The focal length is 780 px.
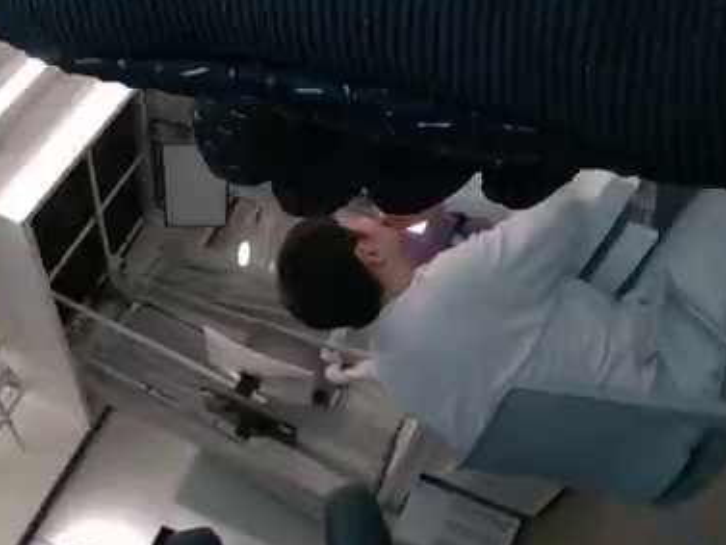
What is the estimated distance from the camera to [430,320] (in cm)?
136.3

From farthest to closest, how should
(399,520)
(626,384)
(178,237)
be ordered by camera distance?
(178,237)
(399,520)
(626,384)

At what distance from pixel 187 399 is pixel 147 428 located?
12.68 inches

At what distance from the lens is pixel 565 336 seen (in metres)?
1.347

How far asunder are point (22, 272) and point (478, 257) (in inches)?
92.56

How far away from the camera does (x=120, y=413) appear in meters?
4.368

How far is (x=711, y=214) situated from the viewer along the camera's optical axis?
1.503 m

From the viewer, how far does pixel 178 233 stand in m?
5.170

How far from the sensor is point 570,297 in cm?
138.7

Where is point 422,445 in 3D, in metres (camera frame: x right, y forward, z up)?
(0.291, 3.825, -0.854)

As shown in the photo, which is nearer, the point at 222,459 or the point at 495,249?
the point at 495,249

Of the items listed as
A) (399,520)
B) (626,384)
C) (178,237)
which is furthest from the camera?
(178,237)

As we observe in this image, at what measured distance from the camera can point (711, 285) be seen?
1.405m

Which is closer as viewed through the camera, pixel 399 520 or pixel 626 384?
pixel 626 384

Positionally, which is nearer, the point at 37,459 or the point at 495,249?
the point at 495,249

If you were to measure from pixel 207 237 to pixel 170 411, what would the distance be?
4.593ft

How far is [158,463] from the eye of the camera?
4.263 m

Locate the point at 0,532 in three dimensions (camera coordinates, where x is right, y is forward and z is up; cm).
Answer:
(-189.5, 391.1, -136.2)

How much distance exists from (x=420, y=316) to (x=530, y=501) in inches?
106.97

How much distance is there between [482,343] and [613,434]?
0.271 metres

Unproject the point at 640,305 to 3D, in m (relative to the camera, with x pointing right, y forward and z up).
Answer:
(0.495, 1.418, -0.059)

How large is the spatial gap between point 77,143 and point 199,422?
1804 mm

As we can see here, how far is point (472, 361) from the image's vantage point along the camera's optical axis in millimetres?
1344
